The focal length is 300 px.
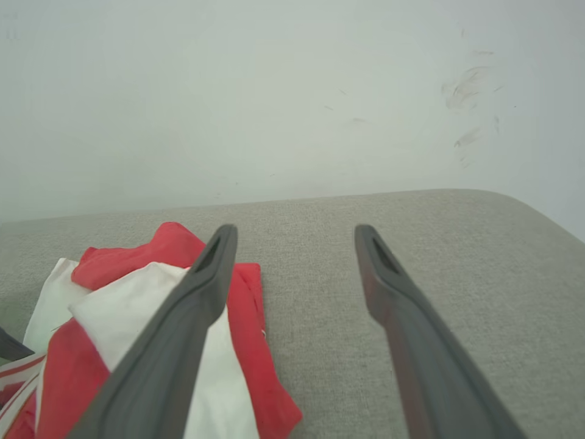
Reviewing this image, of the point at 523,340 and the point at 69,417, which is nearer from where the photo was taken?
the point at 69,417

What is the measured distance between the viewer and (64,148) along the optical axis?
21.04 inches

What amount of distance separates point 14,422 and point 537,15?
29.85 inches

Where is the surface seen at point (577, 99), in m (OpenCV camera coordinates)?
(0.516, -0.218, 0.509)

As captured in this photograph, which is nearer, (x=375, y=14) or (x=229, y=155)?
(x=375, y=14)

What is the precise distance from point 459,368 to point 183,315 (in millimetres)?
63

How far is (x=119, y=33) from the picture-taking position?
0.451 meters

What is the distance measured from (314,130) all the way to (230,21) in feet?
0.705

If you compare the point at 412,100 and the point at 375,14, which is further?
the point at 412,100

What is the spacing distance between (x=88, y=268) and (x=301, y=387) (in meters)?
0.216

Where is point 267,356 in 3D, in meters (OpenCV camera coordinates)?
(-0.014, 0.079, 0.171)

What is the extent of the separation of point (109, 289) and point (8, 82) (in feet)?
1.841

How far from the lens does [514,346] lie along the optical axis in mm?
202

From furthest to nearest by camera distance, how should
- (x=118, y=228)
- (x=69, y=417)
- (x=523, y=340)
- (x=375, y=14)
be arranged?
(x=375, y=14) > (x=118, y=228) > (x=523, y=340) > (x=69, y=417)

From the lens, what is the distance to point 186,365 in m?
0.068

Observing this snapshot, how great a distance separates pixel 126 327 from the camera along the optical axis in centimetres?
15.6

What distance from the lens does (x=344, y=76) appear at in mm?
490

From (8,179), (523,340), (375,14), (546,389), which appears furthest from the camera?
(8,179)

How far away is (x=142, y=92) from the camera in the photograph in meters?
0.493

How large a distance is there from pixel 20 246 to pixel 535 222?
0.615 metres

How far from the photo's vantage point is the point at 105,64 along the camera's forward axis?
0.471 m

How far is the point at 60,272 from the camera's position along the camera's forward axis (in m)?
0.291

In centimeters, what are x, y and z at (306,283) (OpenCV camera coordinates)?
(1.2, 5.6, 26.0)
